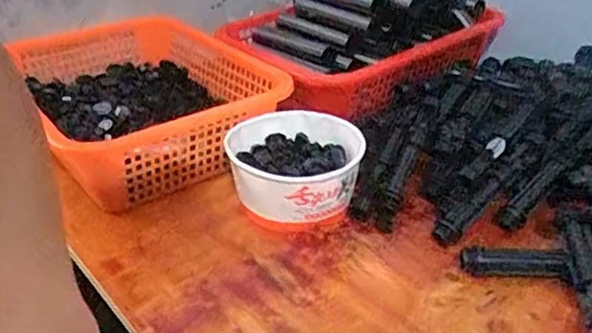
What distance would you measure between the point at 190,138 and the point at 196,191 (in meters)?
0.062

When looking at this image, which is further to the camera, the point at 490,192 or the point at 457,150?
the point at 457,150

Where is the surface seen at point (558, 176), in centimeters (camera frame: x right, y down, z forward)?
(23.1, 0.9, 51.7)

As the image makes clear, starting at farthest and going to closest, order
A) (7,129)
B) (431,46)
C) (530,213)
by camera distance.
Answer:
(431,46) → (530,213) → (7,129)

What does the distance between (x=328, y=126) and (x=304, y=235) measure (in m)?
0.121

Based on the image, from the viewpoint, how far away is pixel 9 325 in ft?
0.754

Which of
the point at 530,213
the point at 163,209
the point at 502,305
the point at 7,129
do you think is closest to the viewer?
the point at 7,129

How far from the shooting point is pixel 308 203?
20.43 inches

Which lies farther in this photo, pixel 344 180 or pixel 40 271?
pixel 344 180

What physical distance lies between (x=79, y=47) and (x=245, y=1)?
0.260 m

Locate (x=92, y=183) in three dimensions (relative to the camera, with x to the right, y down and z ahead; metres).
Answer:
(-0.185, 0.015, 0.535)

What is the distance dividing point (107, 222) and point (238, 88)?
23.8 centimetres

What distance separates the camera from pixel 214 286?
0.479 metres

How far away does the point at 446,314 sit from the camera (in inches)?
17.59

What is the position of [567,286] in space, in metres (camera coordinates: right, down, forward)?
(0.209, 0.093, 0.453)

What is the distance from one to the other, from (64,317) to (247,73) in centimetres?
46.9

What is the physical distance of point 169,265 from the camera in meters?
0.503

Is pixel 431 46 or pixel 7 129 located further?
pixel 431 46

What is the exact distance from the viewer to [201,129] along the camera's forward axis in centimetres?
56.7

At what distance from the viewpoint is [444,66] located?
0.699 m

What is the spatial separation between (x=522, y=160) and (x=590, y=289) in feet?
0.448

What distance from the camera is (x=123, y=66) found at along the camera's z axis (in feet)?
2.634

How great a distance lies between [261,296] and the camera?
46.7 cm
